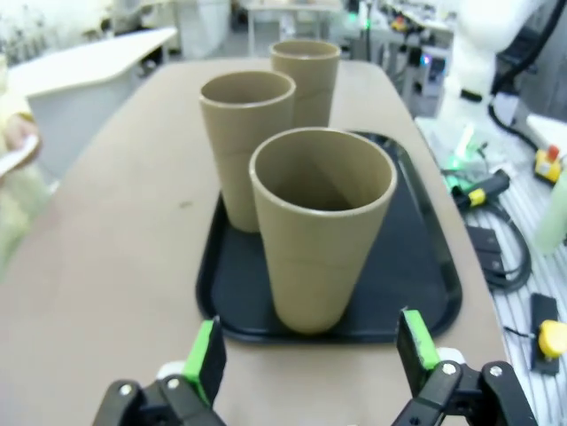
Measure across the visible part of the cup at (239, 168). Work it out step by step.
Actual span ≈ 16.7 cm
Edge pixels: (233, 226), (250, 71)
Span in pixels = √((250 - 233)² + (226 - 71)²) = 156 px
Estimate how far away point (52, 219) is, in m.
0.38
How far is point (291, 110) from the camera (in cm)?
26.6
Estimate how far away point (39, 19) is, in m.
2.92
